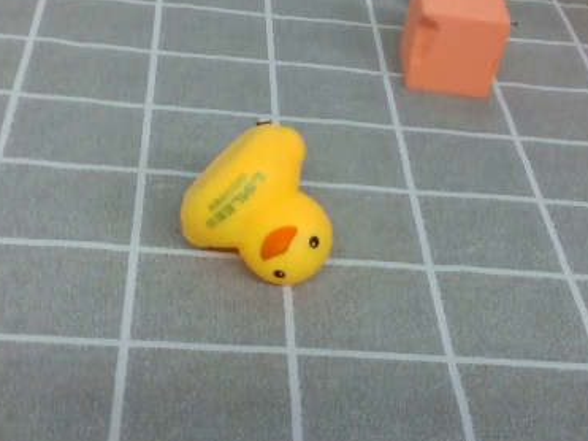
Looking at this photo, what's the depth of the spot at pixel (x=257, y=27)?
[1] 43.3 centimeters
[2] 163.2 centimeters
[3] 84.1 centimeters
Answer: [1]
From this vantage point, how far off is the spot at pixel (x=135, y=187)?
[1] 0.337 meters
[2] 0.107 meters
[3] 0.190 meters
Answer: [1]
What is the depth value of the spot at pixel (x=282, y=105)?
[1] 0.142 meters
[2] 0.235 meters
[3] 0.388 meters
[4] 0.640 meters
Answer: [3]
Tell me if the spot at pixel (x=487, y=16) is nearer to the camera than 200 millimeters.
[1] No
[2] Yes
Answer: [1]
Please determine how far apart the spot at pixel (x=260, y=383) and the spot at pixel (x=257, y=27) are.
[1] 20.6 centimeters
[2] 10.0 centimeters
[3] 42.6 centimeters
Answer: [1]
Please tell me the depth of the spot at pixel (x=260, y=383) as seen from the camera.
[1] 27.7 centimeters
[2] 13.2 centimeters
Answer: [1]
